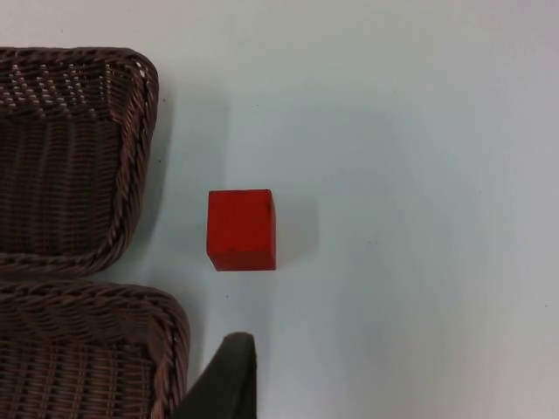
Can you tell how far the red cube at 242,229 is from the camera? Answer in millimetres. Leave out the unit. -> 390
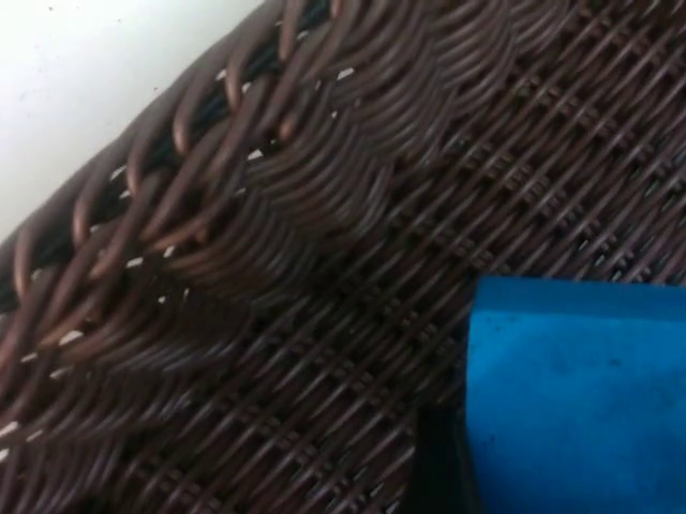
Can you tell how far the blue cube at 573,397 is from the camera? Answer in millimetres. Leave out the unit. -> 101
